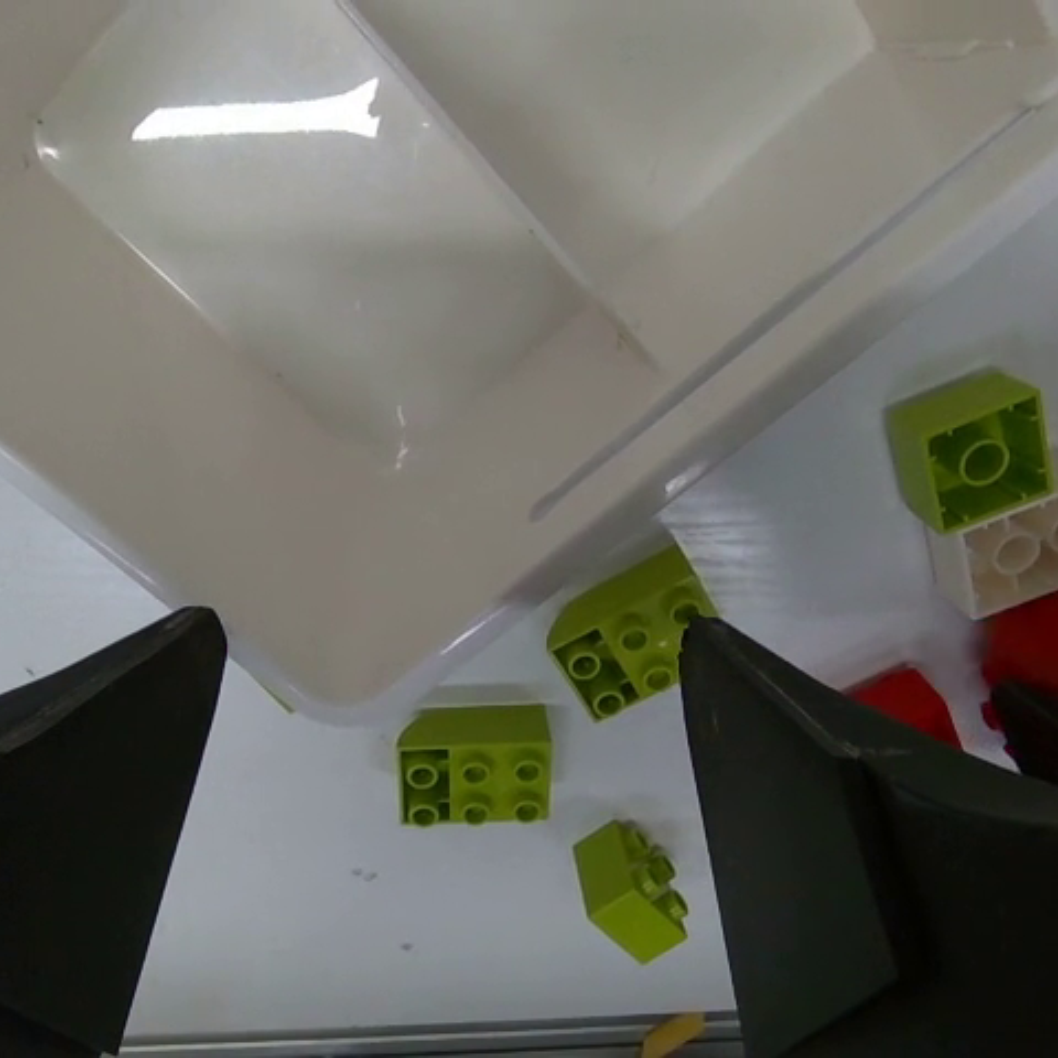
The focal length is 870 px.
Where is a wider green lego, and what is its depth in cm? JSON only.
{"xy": [472, 765], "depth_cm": 25.8}
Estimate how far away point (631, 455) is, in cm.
15.4
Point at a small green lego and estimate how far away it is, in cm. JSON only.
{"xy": [968, 439], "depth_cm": 22.5}
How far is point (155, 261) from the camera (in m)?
0.211
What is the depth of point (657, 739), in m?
0.286
